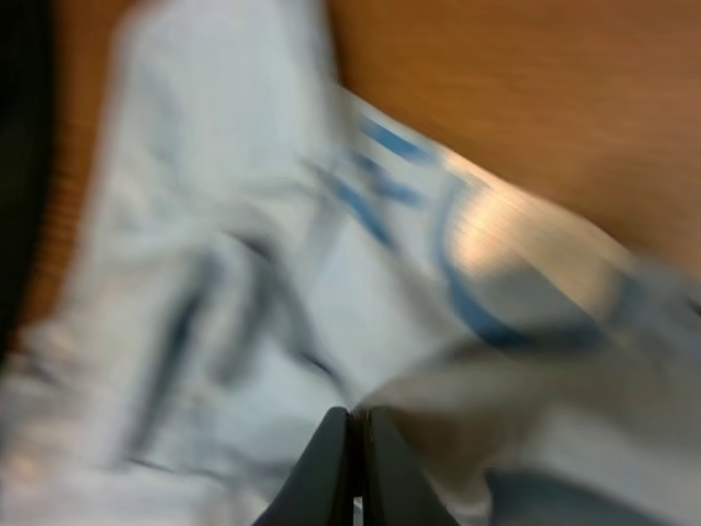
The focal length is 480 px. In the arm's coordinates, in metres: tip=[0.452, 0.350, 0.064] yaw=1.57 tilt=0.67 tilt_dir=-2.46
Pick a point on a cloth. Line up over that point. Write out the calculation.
Cloth: at (310, 256)
Spot straight below the gripper: (441, 386)
Gap right in the picture ≈ -0.045 m
Gap up in the picture ≈ 0.042 m
Picture right, in the arm's axes = (cos(yaw), sin(yaw)) = (cos(1.57), sin(1.57)) = (0.001, 1.000)
Picture up, in the arm's axes = (-sin(yaw), cos(yaw)) = (-1.000, 0.001)
Move = gap right · picture right + gap up · picture up = -0.045 · (0.001, 1.000) + 0.042 · (-1.000, 0.001) = (-0.042, -0.045) m
New position = tip + move = (0.452, 0.350) + (-0.042, -0.045) = (0.410, 0.305) m
Distance to move = √((-0.042)² + (-0.045)²) = 0.062 m
Lined up to begin with (within 0.02 m)? 0.062 ≥ 0.02, so no
